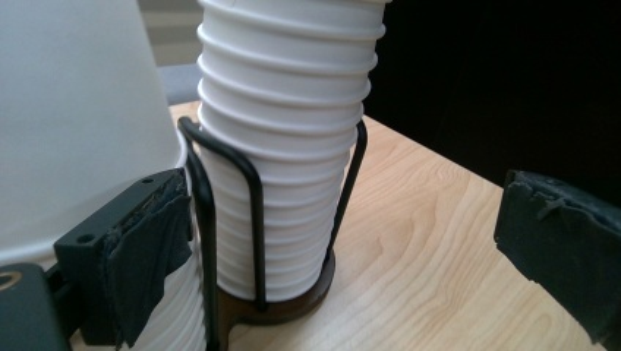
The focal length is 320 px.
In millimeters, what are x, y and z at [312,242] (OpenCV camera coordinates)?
(2, 41, 195)

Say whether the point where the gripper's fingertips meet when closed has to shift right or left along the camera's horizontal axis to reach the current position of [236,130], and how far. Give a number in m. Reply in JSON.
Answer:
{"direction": "left", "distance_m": 0.043}

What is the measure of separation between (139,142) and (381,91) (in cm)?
119.3

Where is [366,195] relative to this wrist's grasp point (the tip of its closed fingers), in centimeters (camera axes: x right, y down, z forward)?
(5.2, 1.4, 23.0)

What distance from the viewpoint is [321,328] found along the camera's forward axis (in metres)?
0.22

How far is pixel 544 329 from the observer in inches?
9.33

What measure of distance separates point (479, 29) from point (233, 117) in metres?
1.00

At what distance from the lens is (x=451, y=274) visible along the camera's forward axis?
26.9 cm

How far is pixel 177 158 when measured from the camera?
0.10 m

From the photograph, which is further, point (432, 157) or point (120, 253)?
point (432, 157)

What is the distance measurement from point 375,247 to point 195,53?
1.57 meters

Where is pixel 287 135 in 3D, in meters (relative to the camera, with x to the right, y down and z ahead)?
(-0.010, -0.018, 0.141)

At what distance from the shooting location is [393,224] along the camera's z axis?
311mm

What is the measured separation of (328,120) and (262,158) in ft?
0.11

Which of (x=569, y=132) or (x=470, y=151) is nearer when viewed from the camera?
(x=569, y=132)

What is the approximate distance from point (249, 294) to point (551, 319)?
233 mm

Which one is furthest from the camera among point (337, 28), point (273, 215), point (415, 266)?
point (415, 266)

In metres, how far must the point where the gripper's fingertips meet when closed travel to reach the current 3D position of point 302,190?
0.05

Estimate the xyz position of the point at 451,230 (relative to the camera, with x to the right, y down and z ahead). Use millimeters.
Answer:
(141, 54, 315)

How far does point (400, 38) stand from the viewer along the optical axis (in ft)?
3.53

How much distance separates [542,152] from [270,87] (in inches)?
38.35

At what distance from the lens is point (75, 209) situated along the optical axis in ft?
0.26

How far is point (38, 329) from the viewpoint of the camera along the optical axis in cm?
4.6

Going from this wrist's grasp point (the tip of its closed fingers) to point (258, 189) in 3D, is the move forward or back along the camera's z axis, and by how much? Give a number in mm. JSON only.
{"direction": "forward", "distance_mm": 36}

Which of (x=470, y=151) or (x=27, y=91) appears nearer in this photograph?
(x=27, y=91)

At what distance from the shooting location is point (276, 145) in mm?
144

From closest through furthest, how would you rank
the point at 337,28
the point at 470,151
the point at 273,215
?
the point at 337,28 → the point at 273,215 → the point at 470,151
